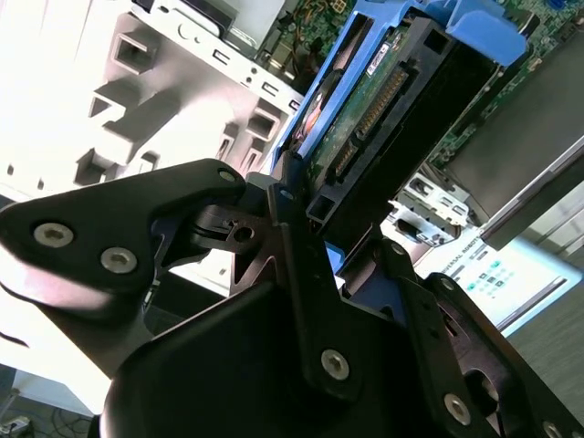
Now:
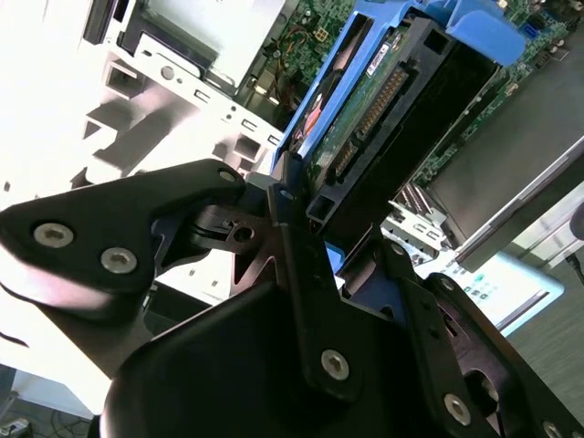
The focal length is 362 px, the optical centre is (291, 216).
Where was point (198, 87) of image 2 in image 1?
[217, 46]
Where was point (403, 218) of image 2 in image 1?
[426, 193]
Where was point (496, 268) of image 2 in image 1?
[513, 255]
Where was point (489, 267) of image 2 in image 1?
[505, 253]
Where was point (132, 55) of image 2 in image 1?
[148, 11]
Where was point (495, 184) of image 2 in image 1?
[519, 160]
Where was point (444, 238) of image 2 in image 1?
[468, 215]
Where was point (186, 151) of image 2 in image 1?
[196, 131]
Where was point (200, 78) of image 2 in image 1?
[219, 37]
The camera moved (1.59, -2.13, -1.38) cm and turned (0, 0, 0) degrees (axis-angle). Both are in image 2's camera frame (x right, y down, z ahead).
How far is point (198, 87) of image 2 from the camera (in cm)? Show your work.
In image 1: (217, 46)
Lens distortion: small
Without the rotation = (217, 46) rotated by (0, 0, 0) degrees = (217, 46)
Disparity in y = 46 − 87 = -41 px
Pixels from centre = 46 − 216 = -170 px
Depth = (focal length × move down − pixels from centre × move ahead) / disparity = (362 × (-2.13) − (-170) × (-1.38)) / (-41) = (-771.06 − 234.6) / (-41) = -1005.66 / (-41) = 24.5 cm
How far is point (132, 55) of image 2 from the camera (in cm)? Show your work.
In image 1: (148, 11)
Lens distortion: small
Without the rotation = (148, 11) rotated by (0, 0, 0) degrees = (148, 11)
Disparity in y = 11 − 55 = -44 px
Pixels from centre = 11 − 216 = -205 px
Depth = (focal length × move down − pixels from centre × move ahead) / disparity = (362 × (-2.13) − (-205) × (-1.38)) / (-44) = (-771.06 − 282.9) / (-44) = -1053.96 / (-44) = 24.0 cm
